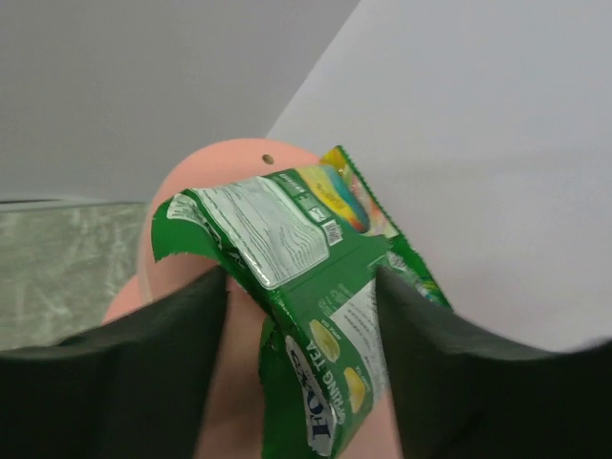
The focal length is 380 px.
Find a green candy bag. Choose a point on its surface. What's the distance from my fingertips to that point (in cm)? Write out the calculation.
Where the fingertips would meet: pixel (300, 274), depth ≈ 14.9 cm
Green candy bag: pixel (302, 236), depth ≈ 18.1 cm
Forward = object depth - fingertip depth = 18.1 - 14.9 = 3.2 cm
Right of the fingertips ≈ 0.0 cm
Down from the fingertips ≈ -1.4 cm
Distance = √(forward² + right² + down²) = √(3.2² + 0.0² + (-1.4)²) = 3.5 cm
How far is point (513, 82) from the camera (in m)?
0.282
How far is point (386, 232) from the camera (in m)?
0.228
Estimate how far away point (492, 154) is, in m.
0.301
